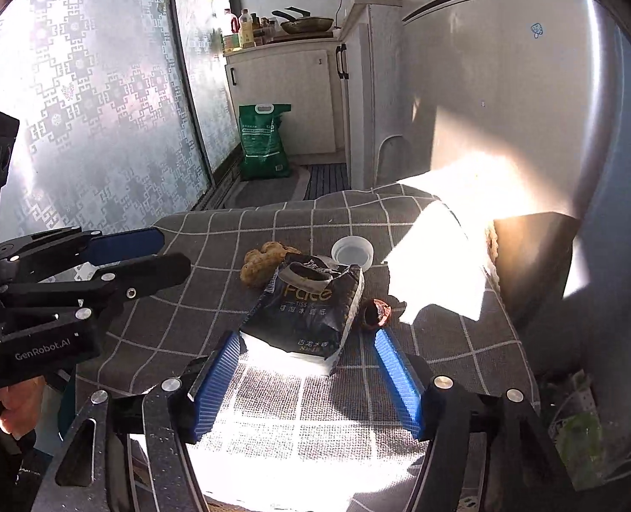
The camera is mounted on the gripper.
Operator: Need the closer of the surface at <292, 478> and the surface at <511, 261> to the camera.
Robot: surface at <292, 478>
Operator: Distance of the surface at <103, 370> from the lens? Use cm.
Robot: 11
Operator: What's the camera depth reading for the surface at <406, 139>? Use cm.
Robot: 43
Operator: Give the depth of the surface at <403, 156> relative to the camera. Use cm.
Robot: 46
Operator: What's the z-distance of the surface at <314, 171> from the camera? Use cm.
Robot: 137
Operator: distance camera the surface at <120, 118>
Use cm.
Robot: 47
